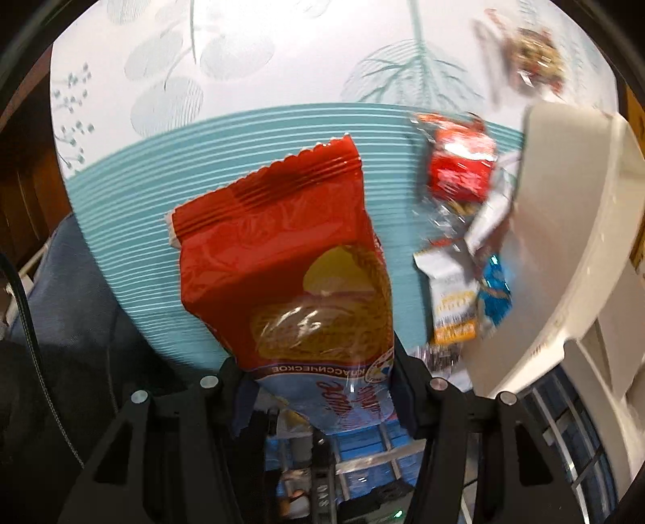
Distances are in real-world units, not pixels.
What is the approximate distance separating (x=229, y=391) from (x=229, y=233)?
0.188 feet

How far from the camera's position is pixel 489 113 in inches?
3.91

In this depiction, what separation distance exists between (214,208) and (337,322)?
49 millimetres

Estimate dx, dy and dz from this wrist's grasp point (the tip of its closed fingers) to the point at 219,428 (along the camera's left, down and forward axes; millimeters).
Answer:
(33, 17, -65)

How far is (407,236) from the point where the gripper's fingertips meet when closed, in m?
0.076

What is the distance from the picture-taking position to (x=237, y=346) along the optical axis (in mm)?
74

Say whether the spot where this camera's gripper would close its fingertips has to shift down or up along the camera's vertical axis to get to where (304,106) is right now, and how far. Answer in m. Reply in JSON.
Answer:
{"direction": "up", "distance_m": 0.109}

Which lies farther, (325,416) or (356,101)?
(325,416)

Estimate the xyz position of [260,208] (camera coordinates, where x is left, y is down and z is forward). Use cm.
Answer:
(1.6, -1.8, 6.4)

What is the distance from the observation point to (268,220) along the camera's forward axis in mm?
63

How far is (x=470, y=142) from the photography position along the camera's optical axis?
10.1 cm

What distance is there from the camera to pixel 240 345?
0.242 ft

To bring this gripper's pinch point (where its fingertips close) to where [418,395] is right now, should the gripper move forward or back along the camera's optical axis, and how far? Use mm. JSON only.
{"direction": "back", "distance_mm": 54}

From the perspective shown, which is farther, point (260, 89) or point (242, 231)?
point (260, 89)

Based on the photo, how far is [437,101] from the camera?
0.096 metres

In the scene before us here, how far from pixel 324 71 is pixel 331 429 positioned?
7.74 inches

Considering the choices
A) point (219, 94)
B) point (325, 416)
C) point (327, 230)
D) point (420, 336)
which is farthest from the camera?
point (420, 336)

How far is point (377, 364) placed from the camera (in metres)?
0.088

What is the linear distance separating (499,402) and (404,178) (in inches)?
4.43

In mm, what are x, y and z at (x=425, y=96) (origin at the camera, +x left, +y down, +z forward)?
(-53, -90, 95)

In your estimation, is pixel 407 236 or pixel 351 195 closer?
pixel 351 195

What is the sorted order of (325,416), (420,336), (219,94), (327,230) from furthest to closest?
(420,336) > (325,416) > (219,94) > (327,230)

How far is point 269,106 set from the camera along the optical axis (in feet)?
0.295

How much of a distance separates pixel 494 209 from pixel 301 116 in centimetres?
12.5

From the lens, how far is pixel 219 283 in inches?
2.38

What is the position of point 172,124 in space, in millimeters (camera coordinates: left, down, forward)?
(69, -69, 84)
